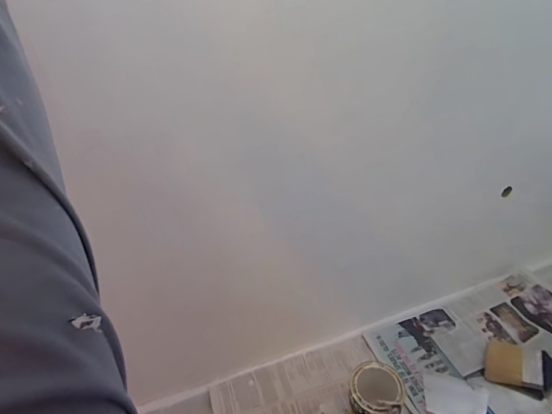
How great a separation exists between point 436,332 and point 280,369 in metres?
0.41

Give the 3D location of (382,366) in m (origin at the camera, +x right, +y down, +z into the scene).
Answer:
(0.214, 0.317, 0.696)

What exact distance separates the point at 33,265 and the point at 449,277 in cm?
114.1

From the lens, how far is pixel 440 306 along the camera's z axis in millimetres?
954

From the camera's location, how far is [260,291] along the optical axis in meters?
0.91

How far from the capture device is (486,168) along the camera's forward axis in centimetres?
113.2

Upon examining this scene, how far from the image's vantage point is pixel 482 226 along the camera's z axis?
1.16 m

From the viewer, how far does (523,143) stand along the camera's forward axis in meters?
1.05

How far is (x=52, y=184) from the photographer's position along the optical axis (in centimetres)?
21.4

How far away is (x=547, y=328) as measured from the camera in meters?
0.82

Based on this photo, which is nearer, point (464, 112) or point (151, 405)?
point (151, 405)

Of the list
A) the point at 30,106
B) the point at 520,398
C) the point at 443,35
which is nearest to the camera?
the point at 30,106

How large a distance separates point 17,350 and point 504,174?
4.213 feet

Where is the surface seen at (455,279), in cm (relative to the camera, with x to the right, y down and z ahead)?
(56.6, 22.7, 108.7)

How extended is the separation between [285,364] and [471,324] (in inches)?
19.44

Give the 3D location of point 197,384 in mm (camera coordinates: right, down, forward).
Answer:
(-178, 407, 826)

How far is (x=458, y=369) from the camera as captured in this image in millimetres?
808

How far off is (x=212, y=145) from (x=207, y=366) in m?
0.51

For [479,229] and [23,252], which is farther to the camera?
[479,229]

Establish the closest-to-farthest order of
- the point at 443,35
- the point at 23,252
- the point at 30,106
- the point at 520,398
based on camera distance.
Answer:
the point at 23,252
the point at 30,106
the point at 520,398
the point at 443,35

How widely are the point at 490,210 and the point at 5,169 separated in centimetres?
128.5

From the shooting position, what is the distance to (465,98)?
1130 mm
